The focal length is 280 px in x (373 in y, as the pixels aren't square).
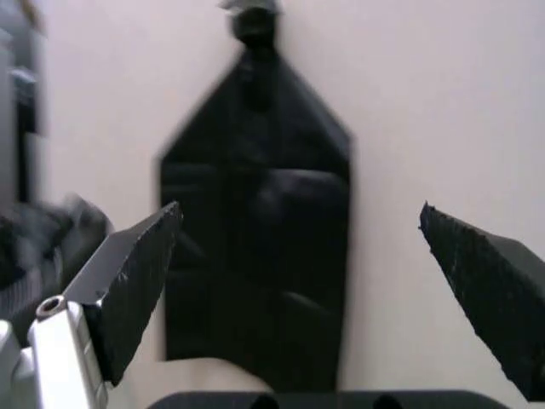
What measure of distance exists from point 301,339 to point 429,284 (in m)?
0.156

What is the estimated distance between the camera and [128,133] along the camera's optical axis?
1.747ft

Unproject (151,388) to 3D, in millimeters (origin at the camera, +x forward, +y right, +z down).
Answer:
(535, -230, 266)

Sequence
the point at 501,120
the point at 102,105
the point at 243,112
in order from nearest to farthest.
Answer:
the point at 501,120 → the point at 243,112 → the point at 102,105

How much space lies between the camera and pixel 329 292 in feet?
1.048

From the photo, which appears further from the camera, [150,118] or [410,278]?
[150,118]

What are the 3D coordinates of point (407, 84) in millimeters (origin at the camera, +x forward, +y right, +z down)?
(314, 159, -104)

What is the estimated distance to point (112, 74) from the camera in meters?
0.546

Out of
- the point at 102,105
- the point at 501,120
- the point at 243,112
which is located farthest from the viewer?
the point at 102,105

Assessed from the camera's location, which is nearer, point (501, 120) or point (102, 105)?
point (501, 120)

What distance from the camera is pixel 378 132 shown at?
0.330 meters

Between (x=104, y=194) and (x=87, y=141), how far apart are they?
0.337ft

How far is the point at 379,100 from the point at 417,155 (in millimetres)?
65

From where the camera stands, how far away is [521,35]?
266mm

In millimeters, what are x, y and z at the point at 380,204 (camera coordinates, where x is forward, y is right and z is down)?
(333, 134, -1)

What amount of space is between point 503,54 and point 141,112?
530 mm

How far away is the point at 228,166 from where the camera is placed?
1.295 feet

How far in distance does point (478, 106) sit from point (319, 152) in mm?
166

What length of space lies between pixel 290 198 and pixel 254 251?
80 mm

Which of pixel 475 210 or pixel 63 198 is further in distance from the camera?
pixel 63 198

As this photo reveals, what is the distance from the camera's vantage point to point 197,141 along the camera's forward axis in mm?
403

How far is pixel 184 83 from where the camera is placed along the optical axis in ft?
1.522

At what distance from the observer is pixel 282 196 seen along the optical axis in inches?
13.89
